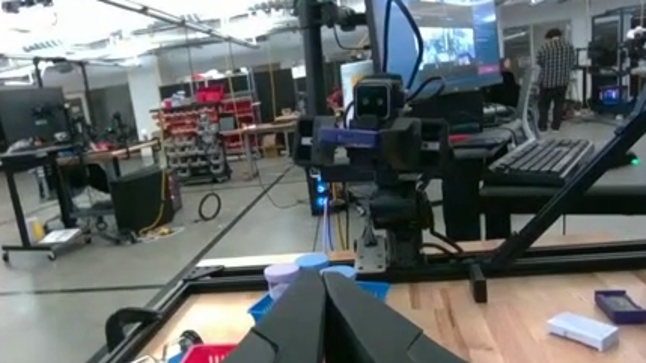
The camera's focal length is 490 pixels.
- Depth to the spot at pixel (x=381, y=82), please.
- 61.7 centimeters.
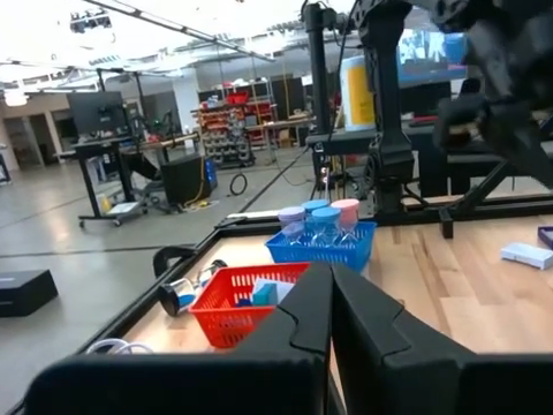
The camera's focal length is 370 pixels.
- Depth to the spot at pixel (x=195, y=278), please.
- 61.4 centimeters.
